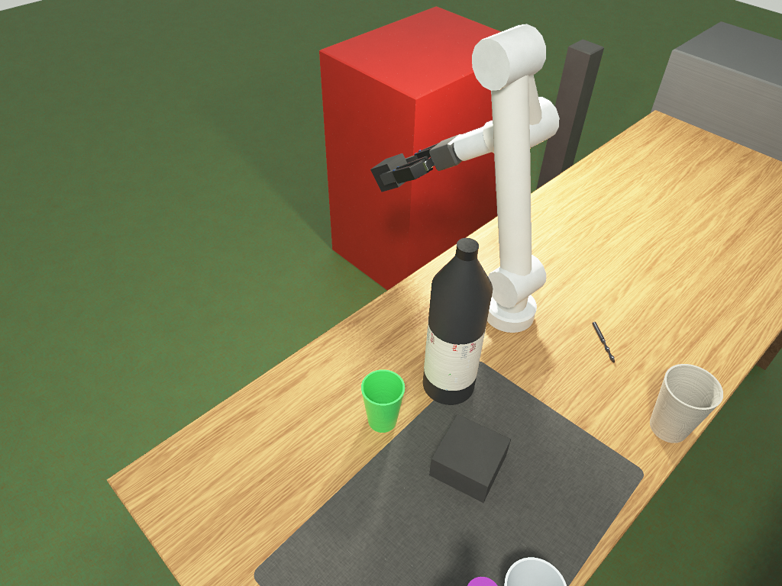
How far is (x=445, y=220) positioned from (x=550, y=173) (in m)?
0.578

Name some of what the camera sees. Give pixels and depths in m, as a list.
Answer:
- bottle (457, 326): 0.883 m
- cup (691, 391): 0.971 m

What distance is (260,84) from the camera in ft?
11.070

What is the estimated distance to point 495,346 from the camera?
111.3 cm

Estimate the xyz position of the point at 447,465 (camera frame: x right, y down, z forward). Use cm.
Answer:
(8.2, 24.8, 88.8)

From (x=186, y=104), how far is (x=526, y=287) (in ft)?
8.781

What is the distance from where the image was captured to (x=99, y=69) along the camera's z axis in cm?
346.1

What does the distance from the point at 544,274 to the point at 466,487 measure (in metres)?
0.403

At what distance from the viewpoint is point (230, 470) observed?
0.932 metres

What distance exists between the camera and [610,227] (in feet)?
4.451

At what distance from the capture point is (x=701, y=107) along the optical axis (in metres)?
1.632

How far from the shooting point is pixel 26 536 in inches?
63.52

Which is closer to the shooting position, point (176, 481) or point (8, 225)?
point (176, 481)

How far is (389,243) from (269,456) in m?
1.239

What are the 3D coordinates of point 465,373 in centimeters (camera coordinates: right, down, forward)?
(11.6, 12.6, 96.6)

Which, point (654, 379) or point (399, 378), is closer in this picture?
point (399, 378)

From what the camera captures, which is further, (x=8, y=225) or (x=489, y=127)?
(x=8, y=225)

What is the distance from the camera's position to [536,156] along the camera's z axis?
9.587ft
